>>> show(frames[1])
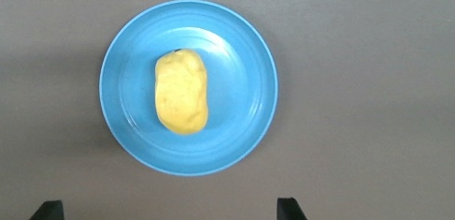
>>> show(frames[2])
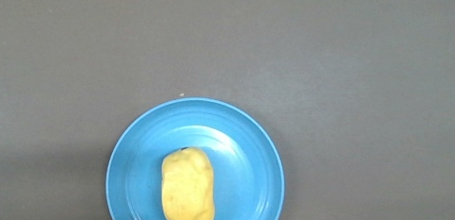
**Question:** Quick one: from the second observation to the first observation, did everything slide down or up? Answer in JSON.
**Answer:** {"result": "up"}

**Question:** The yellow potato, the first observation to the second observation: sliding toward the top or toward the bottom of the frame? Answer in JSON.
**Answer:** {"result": "toward the bottom"}

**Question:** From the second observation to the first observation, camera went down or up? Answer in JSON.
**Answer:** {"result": "down"}

